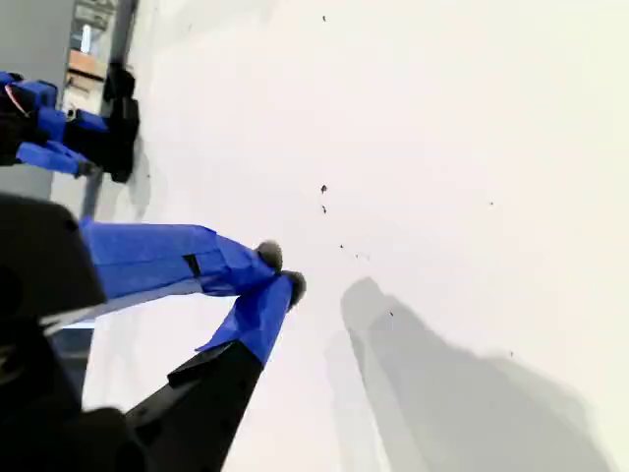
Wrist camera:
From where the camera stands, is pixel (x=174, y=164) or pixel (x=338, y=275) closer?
pixel (x=338, y=275)
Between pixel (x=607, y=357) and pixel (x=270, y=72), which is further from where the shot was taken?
pixel (x=270, y=72)
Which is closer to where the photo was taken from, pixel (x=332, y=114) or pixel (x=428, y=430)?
pixel (x=428, y=430)
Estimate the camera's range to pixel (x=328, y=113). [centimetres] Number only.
17.9
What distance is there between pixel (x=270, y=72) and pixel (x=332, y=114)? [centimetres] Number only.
7.2
